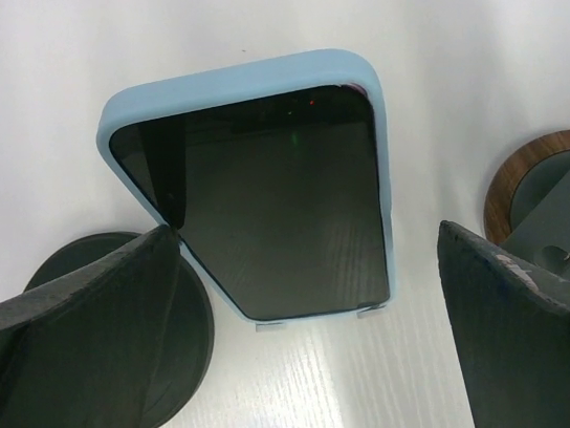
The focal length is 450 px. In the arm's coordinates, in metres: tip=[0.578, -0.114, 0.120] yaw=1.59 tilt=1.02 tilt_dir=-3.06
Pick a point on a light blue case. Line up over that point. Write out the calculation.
Light blue case: at (265, 192)
Going straight down, the gripper lands at: (310, 234)
Error right in the picture: about -0.012 m
Error up in the picture: about 0.013 m
Picture right, in the arm's axes = (cos(yaw), sin(yaw)) = (cos(1.59), sin(1.59)) = (-0.019, 1.000)
Picture up, in the arm's axes = (-sin(yaw), cos(yaw)) = (-1.000, -0.019)
Move = error right * picture right + error up * picture up = -0.012 * (-0.019, 1.000) + 0.013 * (-1.000, -0.019) = (-0.013, -0.012) m
New position = tip + move = (0.578, -0.114) + (-0.013, -0.012) = (0.565, -0.126) m
Length of the move = sqrt((-0.013)^2 + (-0.012)^2) = 0.018 m
Already lined up (within 0.02 m)? 0.018 < 0.02, so yes
